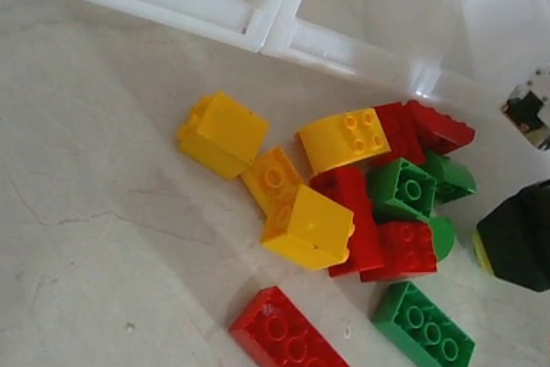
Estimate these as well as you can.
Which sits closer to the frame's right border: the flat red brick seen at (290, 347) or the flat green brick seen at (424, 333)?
the flat green brick
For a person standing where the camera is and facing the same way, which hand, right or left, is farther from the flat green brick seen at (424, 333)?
left
